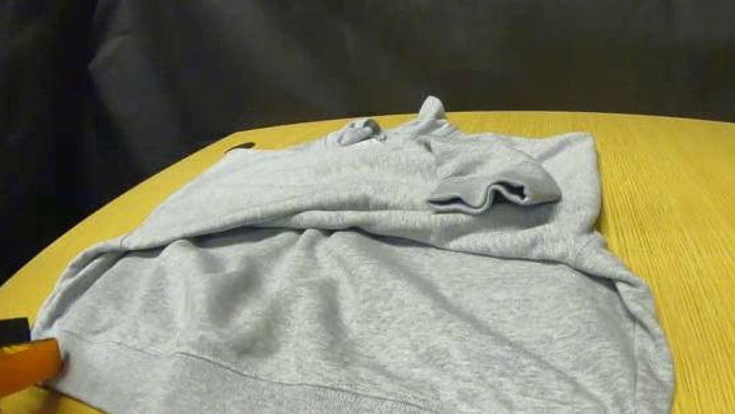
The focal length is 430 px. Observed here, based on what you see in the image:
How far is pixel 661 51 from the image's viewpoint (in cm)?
49.8

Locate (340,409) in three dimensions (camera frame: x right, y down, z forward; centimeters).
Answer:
(-1.9, 10.4, 17.5)

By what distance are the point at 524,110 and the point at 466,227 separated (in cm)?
45.3

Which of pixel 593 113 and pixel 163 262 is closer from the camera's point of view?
pixel 163 262

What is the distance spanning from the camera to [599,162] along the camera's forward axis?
1.271 ft

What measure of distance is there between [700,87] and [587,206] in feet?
1.612

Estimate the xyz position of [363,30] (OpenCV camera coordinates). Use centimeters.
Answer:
(-2.8, -34.3, 66.8)

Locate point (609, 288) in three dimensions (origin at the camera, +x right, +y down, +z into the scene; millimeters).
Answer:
(138, 52, 207)

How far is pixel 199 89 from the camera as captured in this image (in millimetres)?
846

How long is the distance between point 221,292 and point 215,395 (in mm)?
94

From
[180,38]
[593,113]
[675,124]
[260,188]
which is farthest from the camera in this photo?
[180,38]

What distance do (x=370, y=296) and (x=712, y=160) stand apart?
0.409 meters

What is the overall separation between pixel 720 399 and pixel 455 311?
150mm

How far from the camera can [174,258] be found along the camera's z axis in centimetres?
33.4

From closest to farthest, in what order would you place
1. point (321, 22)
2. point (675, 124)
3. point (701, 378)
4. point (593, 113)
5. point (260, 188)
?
point (701, 378) → point (260, 188) → point (675, 124) → point (593, 113) → point (321, 22)

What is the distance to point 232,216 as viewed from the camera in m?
0.356

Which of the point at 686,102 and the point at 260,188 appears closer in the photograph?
the point at 260,188

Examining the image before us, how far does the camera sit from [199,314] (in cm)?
25.5

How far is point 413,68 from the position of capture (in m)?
0.675

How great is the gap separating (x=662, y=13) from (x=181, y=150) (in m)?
1.014

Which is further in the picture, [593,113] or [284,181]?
[593,113]

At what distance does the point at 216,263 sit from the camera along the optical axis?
1.047 feet

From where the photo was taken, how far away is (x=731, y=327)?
0.485ft
